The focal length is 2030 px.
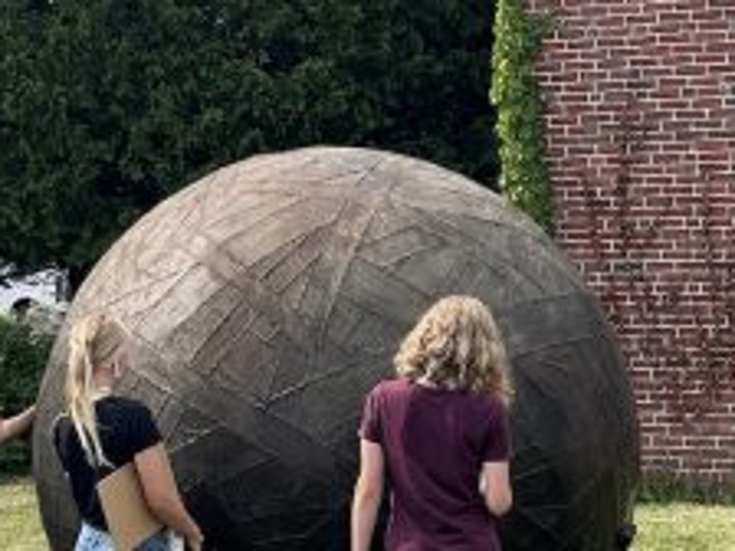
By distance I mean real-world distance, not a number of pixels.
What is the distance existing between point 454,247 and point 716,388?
5388 millimetres

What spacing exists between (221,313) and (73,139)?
9.67m

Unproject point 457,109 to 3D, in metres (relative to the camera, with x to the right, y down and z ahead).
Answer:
(0.71, -1.31, 16.16)

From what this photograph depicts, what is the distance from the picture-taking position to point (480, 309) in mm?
5092

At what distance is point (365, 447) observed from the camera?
17.1 ft

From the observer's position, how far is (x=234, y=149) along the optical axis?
15.5 metres

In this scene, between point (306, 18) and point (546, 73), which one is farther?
point (306, 18)

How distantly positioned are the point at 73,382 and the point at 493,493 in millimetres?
1099

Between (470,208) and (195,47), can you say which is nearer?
(470,208)

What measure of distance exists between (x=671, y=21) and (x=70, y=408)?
22.2 feet

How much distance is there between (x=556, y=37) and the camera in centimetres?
1153

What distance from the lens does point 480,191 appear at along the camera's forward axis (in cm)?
673

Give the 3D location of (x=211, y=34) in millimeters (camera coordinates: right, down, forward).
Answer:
(-1199, -1856, 15607)

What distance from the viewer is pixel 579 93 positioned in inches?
453

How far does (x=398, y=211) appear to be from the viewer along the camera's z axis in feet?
20.8

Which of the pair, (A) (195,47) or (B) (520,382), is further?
(A) (195,47)

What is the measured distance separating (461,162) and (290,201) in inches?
372

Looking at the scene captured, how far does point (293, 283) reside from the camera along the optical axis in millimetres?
6098

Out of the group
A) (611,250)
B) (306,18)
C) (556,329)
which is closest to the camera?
(556,329)

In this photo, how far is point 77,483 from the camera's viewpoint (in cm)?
529

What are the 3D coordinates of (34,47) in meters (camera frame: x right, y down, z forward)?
(-2.56, -1.76, 15.56)

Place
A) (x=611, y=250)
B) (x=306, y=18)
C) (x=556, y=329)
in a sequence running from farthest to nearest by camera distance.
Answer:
(x=306, y=18)
(x=611, y=250)
(x=556, y=329)

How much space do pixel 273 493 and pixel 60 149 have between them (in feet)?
32.8
